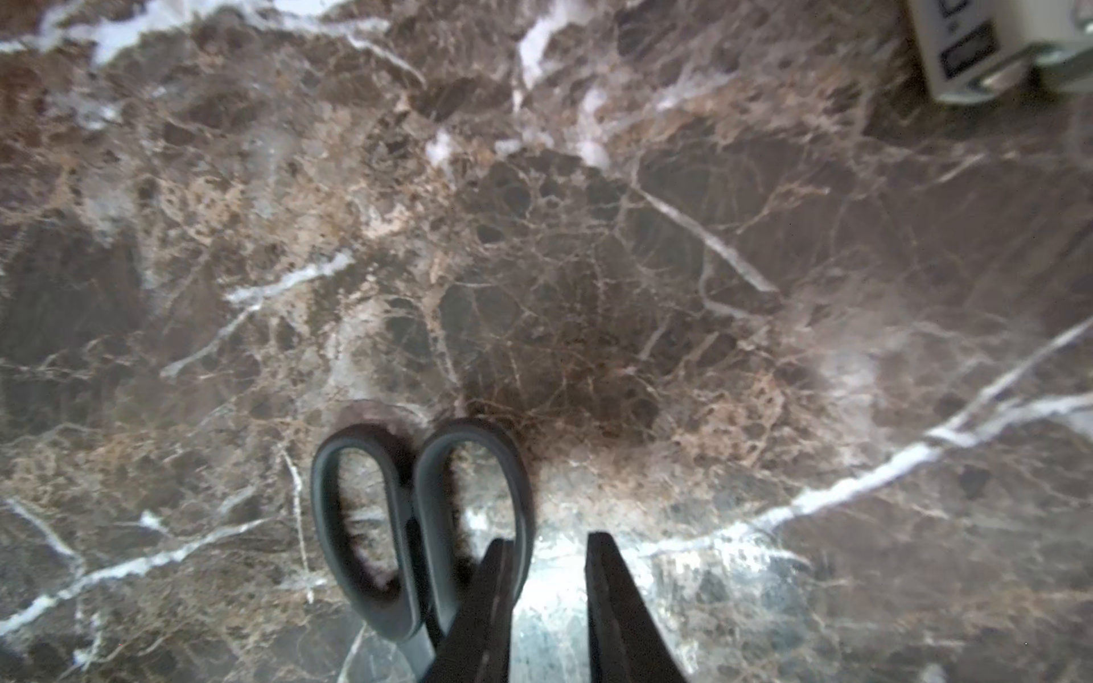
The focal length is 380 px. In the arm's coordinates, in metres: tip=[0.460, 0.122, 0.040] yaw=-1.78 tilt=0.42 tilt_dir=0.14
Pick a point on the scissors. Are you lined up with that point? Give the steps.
Scissors: pixel (407, 610)
Spot straight below the gripper: (555, 511)
Gap right in the picture ≈ -0.046 m
Gap up in the picture ≈ -0.031 m
Picture right, in the arm's axes = (cos(yaw), sin(yaw)) = (cos(-1.78), sin(-1.78)) = (-0.208, -0.978)
Picture up, in the arm's axes = (-sin(yaw), cos(yaw)) = (0.978, -0.208)
Move = gap right × picture right + gap up × picture up = -0.046 × (-0.208, -0.978) + (-0.031) × (0.978, -0.208) = (-0.021, 0.051) m
Goal = tip + move = (0.460, 0.122) + (-0.021, 0.051) = (0.439, 0.173) m
Length of the move = √((-0.021)² + 0.051²) = 0.055 m
Lined up (within 0.02 m)? 0.055 ≥ 0.02, so no
